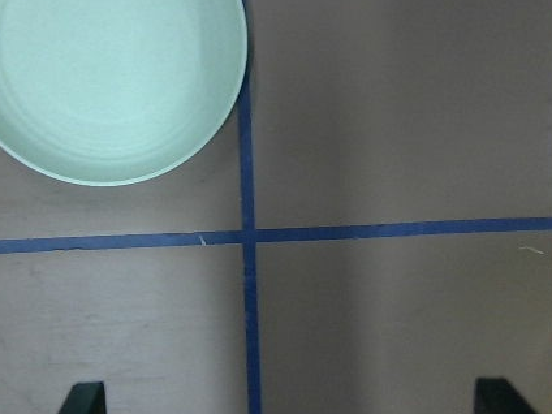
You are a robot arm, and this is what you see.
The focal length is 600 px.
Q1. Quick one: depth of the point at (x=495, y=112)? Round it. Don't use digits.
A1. forty-six centimetres

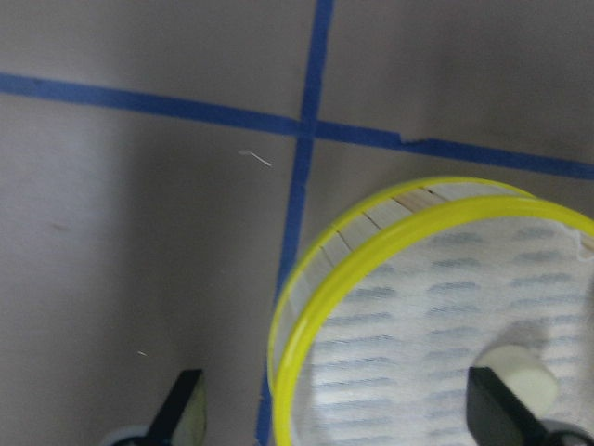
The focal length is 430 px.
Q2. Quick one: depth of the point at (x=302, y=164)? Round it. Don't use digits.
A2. twenty-five centimetres

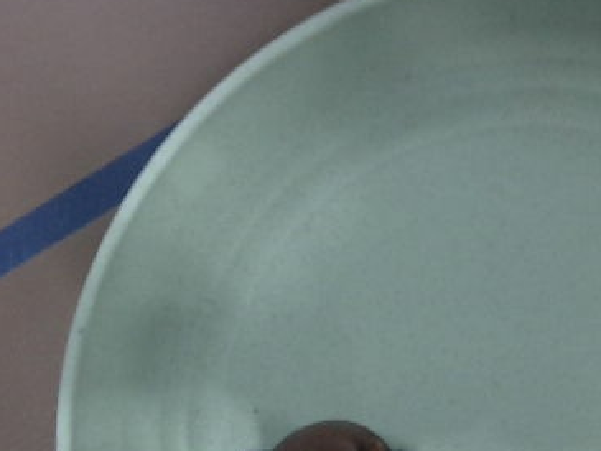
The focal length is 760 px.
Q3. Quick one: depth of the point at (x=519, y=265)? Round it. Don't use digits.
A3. seventeen centimetres

